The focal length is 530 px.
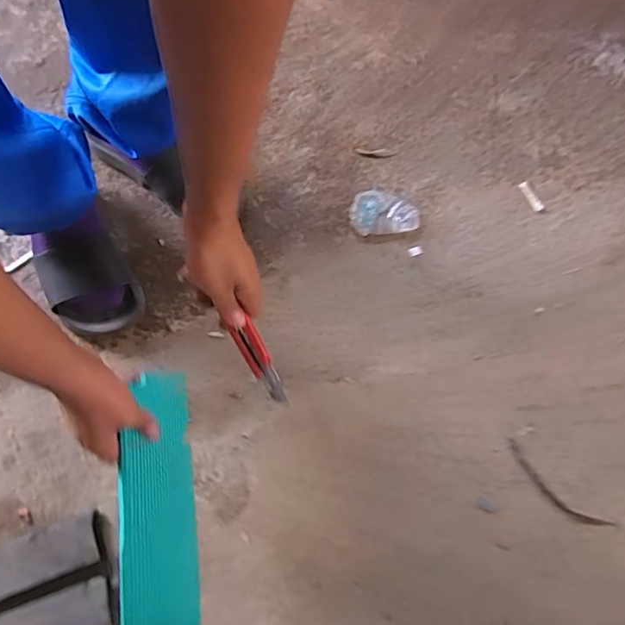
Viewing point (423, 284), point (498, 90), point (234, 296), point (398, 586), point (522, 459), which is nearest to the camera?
point (234, 296)

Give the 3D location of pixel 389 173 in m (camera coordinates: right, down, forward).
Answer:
(0.122, -0.219, 0.847)

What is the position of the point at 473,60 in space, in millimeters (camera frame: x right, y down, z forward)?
(273, -425, 911)

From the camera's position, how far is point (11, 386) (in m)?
0.707

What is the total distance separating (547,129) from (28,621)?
999 millimetres

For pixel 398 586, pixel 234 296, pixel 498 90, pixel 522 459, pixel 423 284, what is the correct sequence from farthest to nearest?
1. pixel 498 90
2. pixel 423 284
3. pixel 522 459
4. pixel 398 586
5. pixel 234 296

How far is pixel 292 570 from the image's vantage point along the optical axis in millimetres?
638

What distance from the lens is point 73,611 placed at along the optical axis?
59.3 cm

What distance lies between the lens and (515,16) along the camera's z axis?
3.153ft

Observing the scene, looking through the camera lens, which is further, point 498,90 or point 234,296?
point 498,90

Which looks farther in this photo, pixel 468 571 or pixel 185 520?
pixel 468 571

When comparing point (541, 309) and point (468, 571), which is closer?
point (468, 571)

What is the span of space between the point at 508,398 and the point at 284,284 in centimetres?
35.0

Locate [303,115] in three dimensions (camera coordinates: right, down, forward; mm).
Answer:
(-16, -329, 896)

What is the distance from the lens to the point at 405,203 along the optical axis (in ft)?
2.686

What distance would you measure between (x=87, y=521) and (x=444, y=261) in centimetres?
59.9

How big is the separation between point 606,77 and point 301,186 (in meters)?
0.565

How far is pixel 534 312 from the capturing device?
0.753 metres

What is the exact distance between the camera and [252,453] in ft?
2.256

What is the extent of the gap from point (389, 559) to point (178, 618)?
0.251 m

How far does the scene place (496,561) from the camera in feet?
2.077

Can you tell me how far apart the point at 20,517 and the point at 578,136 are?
3.243 ft

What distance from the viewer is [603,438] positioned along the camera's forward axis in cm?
69.4
